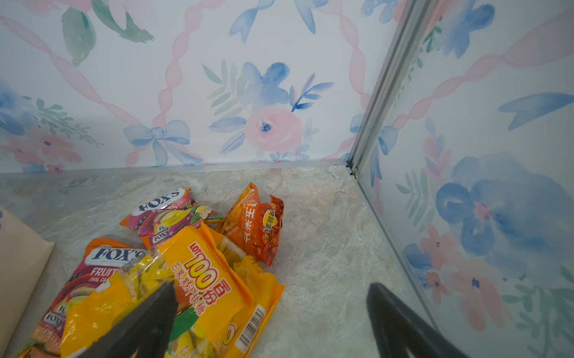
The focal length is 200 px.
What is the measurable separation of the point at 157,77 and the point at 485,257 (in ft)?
1.989

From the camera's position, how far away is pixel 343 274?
0.345 metres

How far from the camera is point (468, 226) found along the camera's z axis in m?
0.299

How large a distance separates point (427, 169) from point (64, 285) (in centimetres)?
63.5

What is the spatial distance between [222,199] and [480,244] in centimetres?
43.8

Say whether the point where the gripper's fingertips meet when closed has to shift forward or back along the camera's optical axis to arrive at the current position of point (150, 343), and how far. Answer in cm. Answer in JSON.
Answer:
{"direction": "back", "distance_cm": 1.9}

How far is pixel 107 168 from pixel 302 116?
19.93 inches

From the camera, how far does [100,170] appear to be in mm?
494

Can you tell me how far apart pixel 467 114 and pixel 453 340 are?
337 mm

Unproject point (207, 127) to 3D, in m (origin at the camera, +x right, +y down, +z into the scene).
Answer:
(-0.151, -0.115, 0.475)

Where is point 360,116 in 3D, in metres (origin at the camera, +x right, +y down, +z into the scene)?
(0.221, -0.147, 0.498)

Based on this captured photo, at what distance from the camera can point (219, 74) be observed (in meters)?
0.403

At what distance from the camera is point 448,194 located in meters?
0.327

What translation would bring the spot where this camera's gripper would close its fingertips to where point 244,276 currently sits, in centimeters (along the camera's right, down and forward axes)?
(-3.6, 7.4, 18.0)

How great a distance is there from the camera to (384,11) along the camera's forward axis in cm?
35.8

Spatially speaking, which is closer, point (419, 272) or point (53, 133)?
point (419, 272)

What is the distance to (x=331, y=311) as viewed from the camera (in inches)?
12.14

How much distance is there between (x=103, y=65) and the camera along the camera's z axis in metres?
0.371

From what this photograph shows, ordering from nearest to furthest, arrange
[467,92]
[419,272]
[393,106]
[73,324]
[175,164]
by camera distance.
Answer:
[73,324], [467,92], [419,272], [393,106], [175,164]

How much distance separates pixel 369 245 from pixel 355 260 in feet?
0.148

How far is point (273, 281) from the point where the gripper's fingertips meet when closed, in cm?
20.8

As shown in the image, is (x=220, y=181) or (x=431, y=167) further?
(x=220, y=181)

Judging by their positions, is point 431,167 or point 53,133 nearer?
point 431,167

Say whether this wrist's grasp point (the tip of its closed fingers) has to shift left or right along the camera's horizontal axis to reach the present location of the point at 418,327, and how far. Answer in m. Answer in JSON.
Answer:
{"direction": "right", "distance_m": 0.050}

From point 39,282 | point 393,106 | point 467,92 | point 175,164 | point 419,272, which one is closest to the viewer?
point 467,92

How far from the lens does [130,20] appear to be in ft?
1.095

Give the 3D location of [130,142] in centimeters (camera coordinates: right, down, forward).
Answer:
(-33.3, -8.2, 47.6)
